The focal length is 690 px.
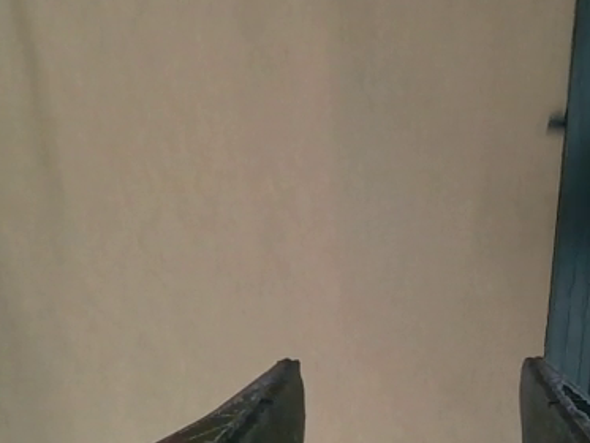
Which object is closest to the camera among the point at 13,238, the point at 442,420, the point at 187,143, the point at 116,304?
the point at 442,420

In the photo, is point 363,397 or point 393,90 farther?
point 363,397

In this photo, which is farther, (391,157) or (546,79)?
(391,157)

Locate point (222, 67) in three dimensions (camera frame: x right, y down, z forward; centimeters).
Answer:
(-2.4, -5.3, 25.3)

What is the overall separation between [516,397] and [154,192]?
0.531ft

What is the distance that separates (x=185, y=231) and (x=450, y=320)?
4.51 inches

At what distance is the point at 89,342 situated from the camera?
34.0 cm

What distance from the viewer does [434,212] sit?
0.220 meters

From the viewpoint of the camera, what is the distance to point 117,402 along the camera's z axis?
341 millimetres

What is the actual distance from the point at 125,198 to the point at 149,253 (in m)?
0.024

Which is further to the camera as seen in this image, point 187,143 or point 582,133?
point 187,143

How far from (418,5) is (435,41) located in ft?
0.039

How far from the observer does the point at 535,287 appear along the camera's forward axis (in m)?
0.205

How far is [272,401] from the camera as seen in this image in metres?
0.115

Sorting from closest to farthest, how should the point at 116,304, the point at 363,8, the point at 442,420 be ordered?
the point at 363,8 < the point at 442,420 < the point at 116,304

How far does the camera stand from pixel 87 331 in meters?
0.338

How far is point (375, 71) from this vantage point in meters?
0.220

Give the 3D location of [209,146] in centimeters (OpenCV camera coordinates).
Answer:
(-3.0, -2.7, 26.6)

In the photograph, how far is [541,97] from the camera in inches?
7.51

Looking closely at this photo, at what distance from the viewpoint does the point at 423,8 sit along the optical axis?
0.674ft

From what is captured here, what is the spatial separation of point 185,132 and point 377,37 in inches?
3.47

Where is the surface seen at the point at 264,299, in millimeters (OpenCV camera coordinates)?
(-11, 31, 271)
